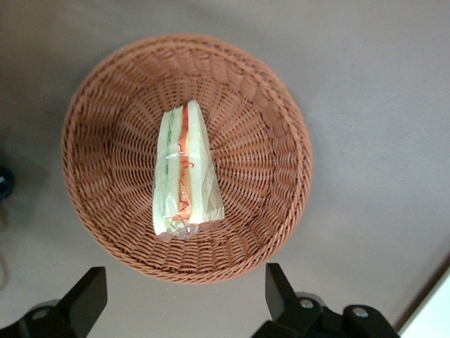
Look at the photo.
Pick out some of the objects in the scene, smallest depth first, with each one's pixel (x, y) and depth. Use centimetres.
1. wrapped sandwich: [187, 195]; 25.8 cm
2. brown wicker basket: [259, 140]; 34.3 cm

